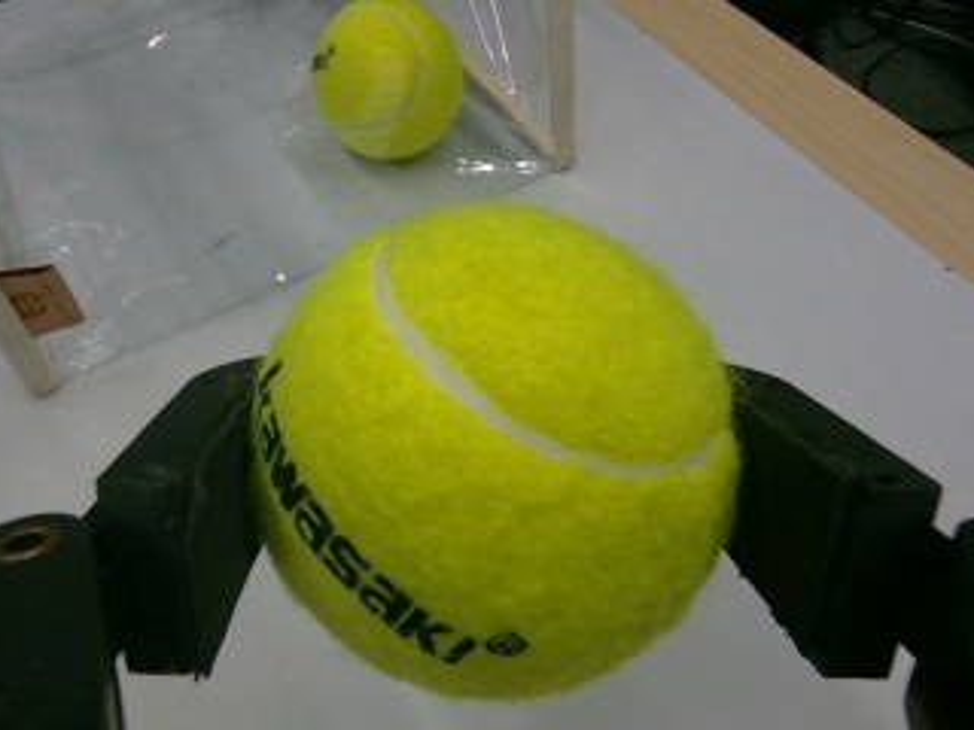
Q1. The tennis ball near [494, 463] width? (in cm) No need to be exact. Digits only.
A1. 6

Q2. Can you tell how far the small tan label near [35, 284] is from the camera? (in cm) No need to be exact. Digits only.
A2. 21

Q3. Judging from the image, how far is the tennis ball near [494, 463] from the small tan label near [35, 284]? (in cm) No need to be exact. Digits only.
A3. 19

